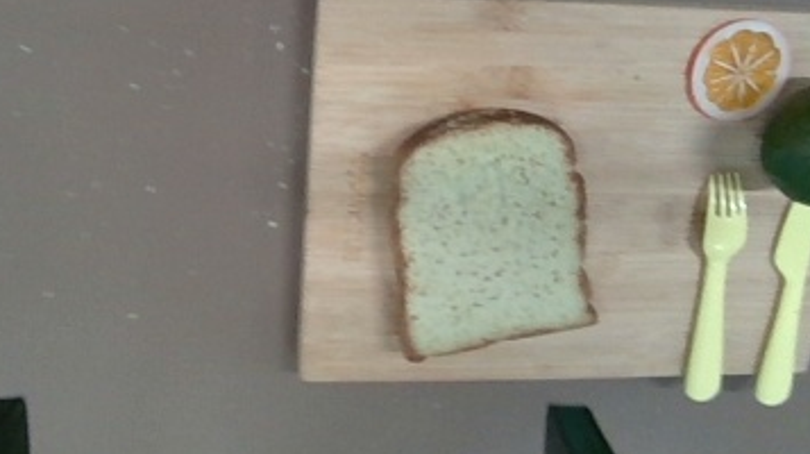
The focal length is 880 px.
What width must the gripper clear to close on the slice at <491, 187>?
Roughly 10.5 centimeters
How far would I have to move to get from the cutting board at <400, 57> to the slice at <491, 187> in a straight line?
Roughly 8.7 centimeters
